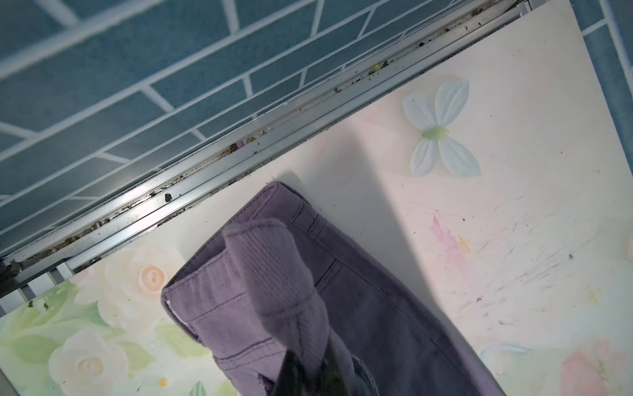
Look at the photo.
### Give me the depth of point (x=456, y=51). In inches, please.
10.8

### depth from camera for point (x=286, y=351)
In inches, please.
3.1

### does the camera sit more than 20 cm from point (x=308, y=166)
Yes

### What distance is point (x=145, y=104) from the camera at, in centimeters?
15.1

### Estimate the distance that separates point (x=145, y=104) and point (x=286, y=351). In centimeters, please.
17.0

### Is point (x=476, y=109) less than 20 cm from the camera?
No

